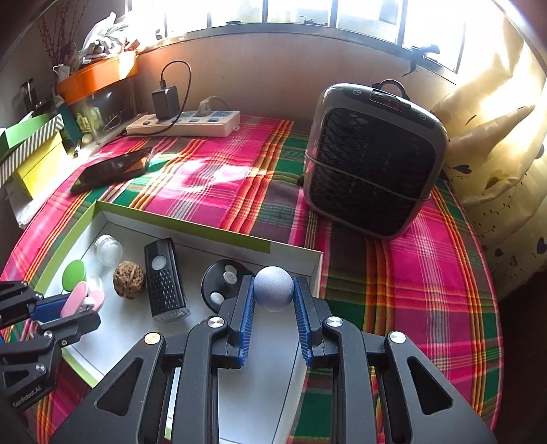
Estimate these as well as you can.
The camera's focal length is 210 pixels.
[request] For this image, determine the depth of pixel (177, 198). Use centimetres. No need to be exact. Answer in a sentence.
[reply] Looking through the camera, pixel (177, 198) is about 23 centimetres away.
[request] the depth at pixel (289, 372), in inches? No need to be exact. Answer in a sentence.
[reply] The camera is separated from pixel (289, 372) by 5 inches.
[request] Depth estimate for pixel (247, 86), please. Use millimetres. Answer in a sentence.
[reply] Relative to the camera, pixel (247, 86) sits at a depth of 391 millimetres.
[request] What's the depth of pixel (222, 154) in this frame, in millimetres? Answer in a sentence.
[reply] Pixel (222, 154) sits 289 millimetres from the camera.
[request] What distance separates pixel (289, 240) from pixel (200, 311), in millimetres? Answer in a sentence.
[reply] The direct distance between pixel (289, 240) and pixel (200, 311) works out to 101 millimetres.
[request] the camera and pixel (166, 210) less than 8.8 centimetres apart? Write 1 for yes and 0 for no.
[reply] 0
